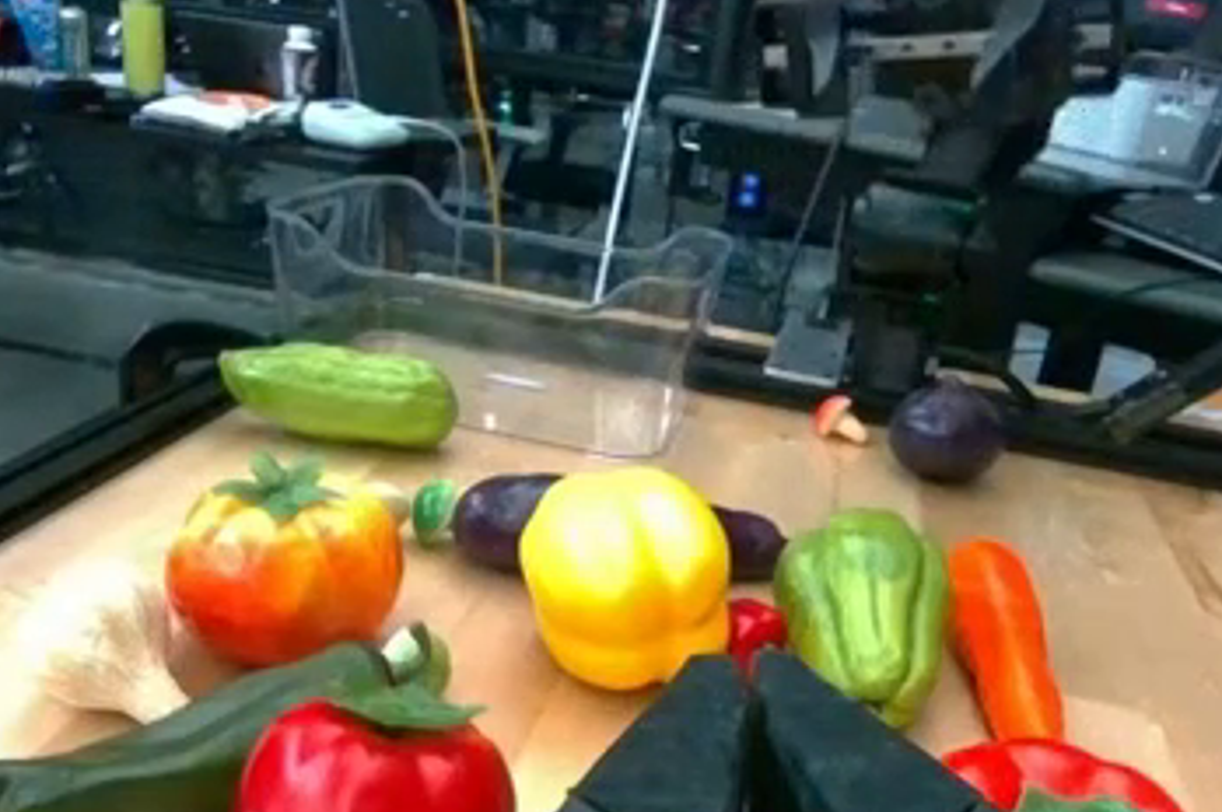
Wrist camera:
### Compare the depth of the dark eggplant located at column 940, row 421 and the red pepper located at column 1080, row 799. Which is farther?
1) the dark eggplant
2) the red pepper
1

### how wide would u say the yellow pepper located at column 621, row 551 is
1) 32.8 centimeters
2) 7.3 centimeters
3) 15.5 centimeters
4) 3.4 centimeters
2

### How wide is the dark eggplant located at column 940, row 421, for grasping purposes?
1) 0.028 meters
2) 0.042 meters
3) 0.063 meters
3

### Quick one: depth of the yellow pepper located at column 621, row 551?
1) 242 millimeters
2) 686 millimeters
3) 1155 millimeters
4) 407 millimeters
4

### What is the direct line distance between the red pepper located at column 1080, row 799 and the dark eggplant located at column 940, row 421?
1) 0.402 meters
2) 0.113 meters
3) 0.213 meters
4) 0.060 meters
1

